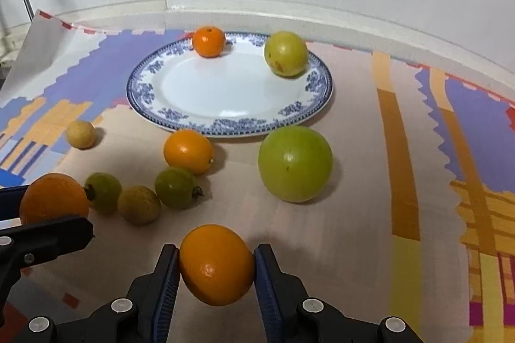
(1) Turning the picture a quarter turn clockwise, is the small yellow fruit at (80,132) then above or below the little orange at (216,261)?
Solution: above
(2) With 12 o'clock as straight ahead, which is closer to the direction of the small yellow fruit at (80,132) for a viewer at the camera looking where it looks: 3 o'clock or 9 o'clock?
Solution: 9 o'clock
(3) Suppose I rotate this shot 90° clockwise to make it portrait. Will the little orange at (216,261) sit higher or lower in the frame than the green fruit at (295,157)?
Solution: higher
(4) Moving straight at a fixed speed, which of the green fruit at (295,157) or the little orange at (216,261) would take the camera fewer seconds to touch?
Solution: the little orange
